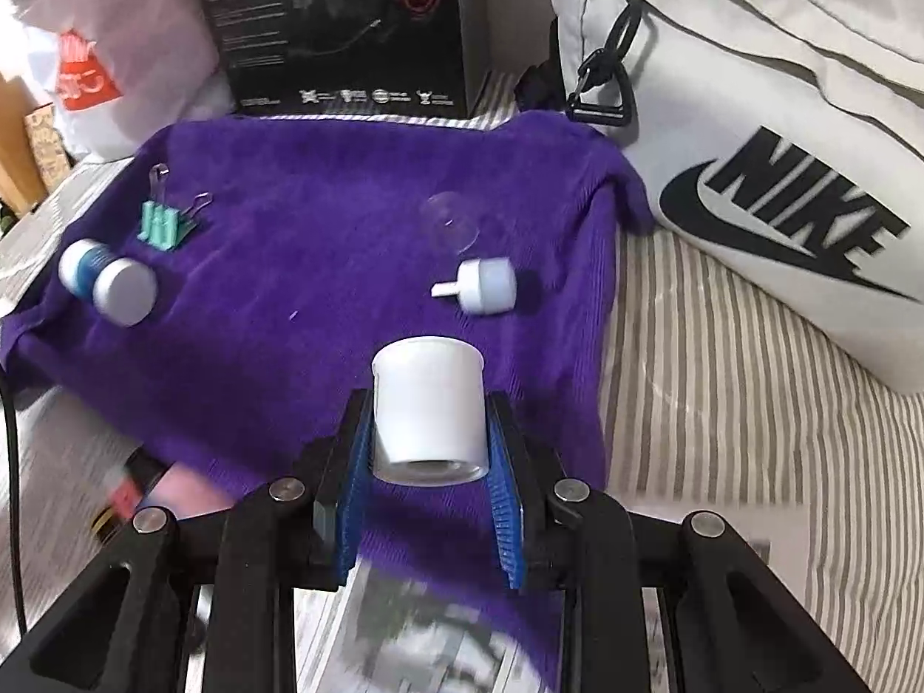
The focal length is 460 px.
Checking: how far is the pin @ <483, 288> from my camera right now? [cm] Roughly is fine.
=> 19 cm
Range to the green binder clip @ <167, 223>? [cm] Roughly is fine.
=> 26 cm
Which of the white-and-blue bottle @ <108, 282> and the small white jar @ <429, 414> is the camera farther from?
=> the white-and-blue bottle
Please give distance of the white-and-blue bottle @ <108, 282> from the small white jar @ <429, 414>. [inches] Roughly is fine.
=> 8 in
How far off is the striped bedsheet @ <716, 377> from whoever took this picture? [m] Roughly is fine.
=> 0.18 m
